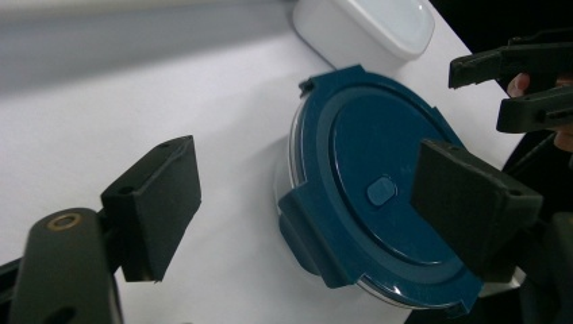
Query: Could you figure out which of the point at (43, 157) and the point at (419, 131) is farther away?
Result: The point at (419, 131).
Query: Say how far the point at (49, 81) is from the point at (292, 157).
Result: Roughly 0.149 meters.
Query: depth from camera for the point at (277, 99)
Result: Roughly 0.245 meters.
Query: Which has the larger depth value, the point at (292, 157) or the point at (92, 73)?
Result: The point at (92, 73).
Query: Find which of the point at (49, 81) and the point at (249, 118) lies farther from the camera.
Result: The point at (249, 118).
